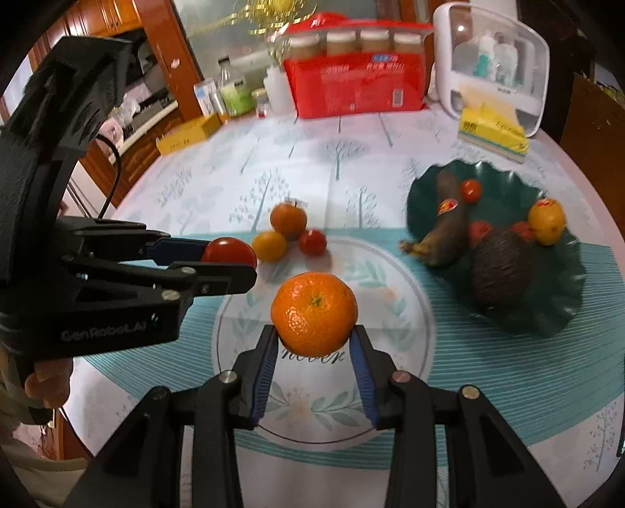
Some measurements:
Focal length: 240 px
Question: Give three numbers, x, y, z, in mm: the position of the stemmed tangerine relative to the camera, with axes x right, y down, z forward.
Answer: (-25, -50, 234)

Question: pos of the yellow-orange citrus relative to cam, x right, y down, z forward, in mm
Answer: (-43, -23, 227)

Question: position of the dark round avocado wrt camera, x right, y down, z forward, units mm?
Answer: (143, 1, 142)

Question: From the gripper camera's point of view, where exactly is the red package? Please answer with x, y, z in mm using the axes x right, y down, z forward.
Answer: (83, -351, 362)

